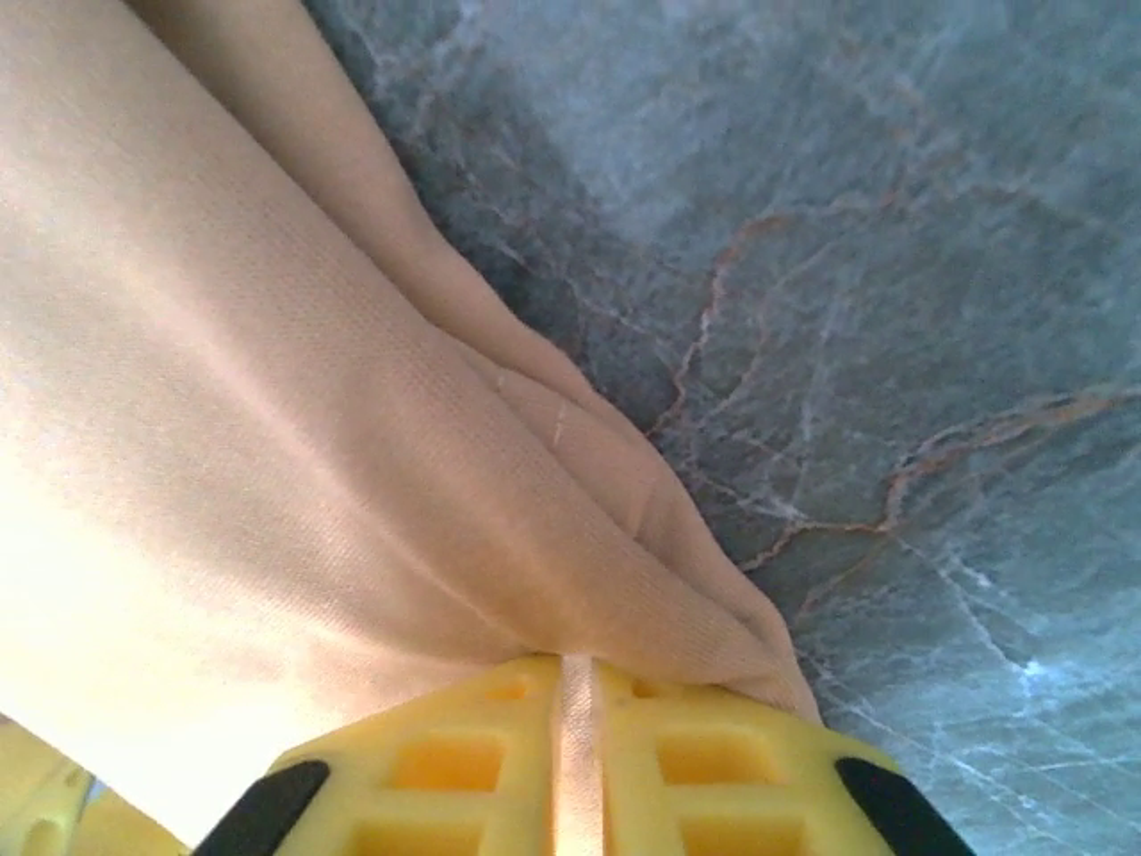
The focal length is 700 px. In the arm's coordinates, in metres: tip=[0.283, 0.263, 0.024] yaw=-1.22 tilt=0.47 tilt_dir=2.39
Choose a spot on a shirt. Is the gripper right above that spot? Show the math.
Shirt: pixel (232, 464)
Where the gripper would land: (580, 684)
Gap right in the image ≈ -0.038 m
Gap up in the image ≈ 0.034 m
Image right, in the arm's axes = (cos(yaw), sin(yaw)) = (cos(-1.22), sin(-1.22)) = (0.344, -0.939)
Image up, in the arm's axes = (-sin(yaw), cos(yaw)) = (0.939, 0.344)
Move = gap right × image right + gap up × image up = -0.038 × (0.344, -0.939) + 0.034 × (0.939, 0.344) = (0.019, 0.047) m
Goal = tip + move = (0.283, 0.263) + (0.019, 0.047) = (0.302, 0.310) m
Length of the move = √(0.019² + 0.047²) = 0.051 m
Lined up (within 0.02 m)? 0.051 ≥ 0.02, so no
